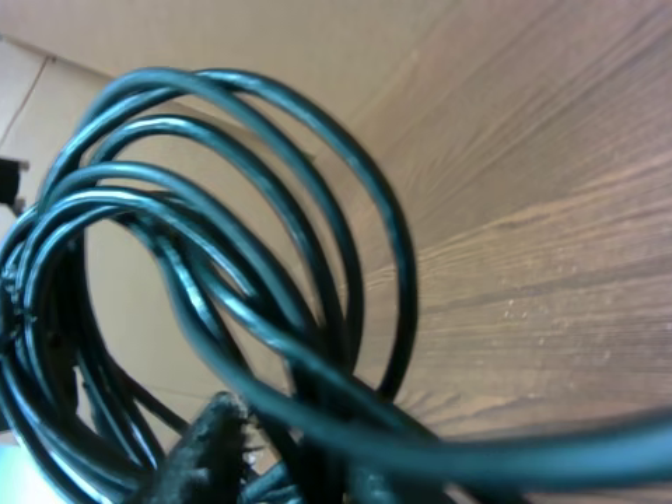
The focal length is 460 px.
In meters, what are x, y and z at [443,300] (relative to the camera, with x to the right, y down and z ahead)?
(0.113, 0.051, 0.495)

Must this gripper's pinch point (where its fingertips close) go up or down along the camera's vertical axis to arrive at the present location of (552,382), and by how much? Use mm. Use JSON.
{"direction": "down", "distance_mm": 62}

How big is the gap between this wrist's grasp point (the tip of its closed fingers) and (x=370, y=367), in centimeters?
51.4

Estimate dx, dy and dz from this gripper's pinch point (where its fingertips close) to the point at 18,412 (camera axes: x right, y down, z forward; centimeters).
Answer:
(-8.1, 1.1, 2.5)

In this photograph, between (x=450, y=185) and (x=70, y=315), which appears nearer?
(x=70, y=315)

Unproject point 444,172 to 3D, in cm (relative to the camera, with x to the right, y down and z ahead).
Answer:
(13.0, -9.6, 56.2)

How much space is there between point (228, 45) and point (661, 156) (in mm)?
716

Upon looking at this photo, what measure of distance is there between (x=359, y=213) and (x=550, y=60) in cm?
38.5

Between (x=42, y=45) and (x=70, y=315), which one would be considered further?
(x=42, y=45)

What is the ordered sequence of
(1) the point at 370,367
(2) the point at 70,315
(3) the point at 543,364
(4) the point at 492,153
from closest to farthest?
(2) the point at 70,315 → (3) the point at 543,364 → (4) the point at 492,153 → (1) the point at 370,367

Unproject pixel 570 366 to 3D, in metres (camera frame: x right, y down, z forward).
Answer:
(0.166, 0.081, 0.337)

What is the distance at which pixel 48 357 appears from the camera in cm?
12.0

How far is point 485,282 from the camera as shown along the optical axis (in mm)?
443

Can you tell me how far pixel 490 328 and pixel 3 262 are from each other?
1.258 ft

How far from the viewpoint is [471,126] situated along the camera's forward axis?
1.755 feet

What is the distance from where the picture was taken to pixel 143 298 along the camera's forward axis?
94.7cm

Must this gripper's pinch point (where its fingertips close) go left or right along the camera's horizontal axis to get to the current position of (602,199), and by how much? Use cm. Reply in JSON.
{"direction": "right", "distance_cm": 20.5}

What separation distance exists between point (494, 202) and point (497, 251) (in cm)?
5.3

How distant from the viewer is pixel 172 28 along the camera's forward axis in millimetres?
796

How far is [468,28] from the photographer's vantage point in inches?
23.65

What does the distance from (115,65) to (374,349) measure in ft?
2.623

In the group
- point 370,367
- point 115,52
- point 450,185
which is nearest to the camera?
point 450,185

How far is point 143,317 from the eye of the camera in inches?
36.93

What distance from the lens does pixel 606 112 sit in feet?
1.208

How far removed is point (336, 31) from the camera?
742 millimetres

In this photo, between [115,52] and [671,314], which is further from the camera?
[115,52]

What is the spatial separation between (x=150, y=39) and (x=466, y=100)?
24.34 inches
